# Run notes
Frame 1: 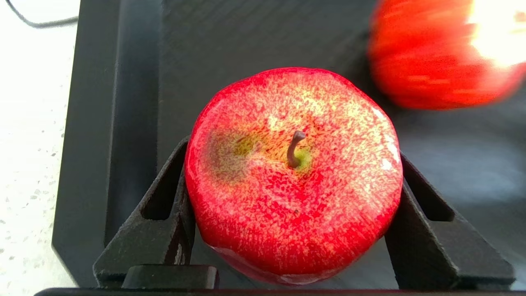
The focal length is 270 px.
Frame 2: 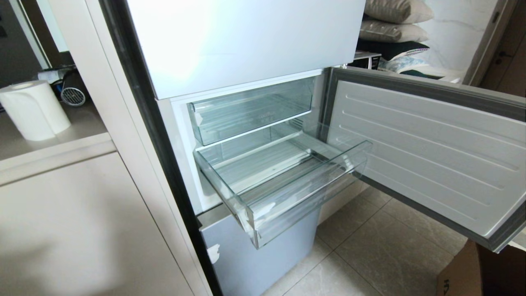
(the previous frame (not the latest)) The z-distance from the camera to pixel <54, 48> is 18.9 cm.
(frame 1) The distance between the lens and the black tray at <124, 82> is 15.7 cm.
